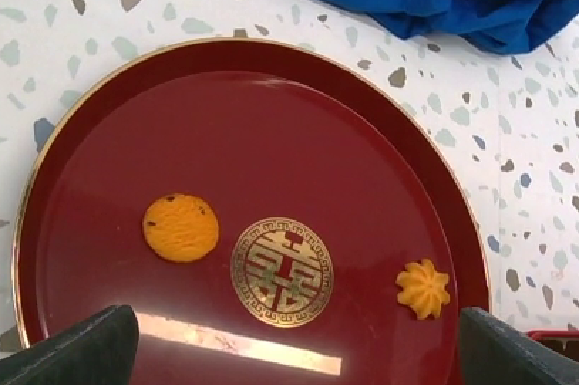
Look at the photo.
Q1. Going sideways from the right border of the picture to the round cookie seen at (179,222), would the path cross the gold emblem's horizontal position?
A1. yes

Q2. If this photo were rotated 90 degrees counterclockwise, would the gold emblem be above or below the round cookie seen at (179,222)?
A2. above

Q3. If the image were displayed upside down on a monitor, which of the round cookie seen at (179,222) or the flower-shaped cookie seen at (426,296) would a viewer see further down the screen?
A3. the round cookie

